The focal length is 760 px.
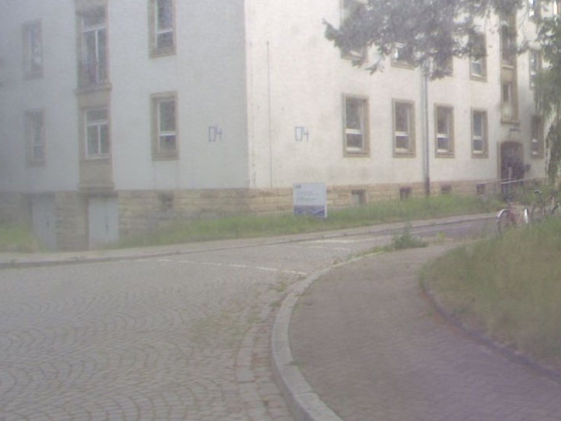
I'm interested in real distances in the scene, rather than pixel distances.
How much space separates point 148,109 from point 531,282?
885 inches

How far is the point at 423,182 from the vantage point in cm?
3127

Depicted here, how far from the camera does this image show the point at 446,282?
29.4 feet

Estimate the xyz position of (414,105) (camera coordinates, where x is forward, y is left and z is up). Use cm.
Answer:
(3076, -545, 416)

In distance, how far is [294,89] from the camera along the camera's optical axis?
26004 millimetres

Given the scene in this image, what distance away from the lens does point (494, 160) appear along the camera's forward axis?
35.4m

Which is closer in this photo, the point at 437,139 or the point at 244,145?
the point at 244,145

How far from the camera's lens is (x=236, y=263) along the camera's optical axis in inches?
544

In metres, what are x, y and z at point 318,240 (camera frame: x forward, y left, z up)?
(18.24, -0.93, -0.69)

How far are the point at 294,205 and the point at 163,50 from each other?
22.9ft

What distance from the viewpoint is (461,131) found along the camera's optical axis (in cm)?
3335

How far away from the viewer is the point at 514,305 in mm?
6786

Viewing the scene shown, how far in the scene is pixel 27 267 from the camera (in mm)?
15070

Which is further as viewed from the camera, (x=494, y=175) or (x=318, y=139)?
(x=494, y=175)

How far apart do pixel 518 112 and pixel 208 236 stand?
71.7 ft

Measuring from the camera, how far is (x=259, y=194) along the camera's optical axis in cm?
2498

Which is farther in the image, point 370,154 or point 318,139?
point 370,154

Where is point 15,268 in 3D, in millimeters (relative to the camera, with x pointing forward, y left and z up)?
(15179, 4659, -984)

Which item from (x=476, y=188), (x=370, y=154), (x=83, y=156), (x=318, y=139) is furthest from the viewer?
(x=476, y=188)

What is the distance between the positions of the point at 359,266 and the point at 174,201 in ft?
53.8

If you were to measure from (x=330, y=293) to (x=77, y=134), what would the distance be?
78.4ft

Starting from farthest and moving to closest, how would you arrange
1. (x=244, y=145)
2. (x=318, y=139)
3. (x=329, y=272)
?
1. (x=318, y=139)
2. (x=244, y=145)
3. (x=329, y=272)

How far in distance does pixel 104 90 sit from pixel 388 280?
72.1 feet
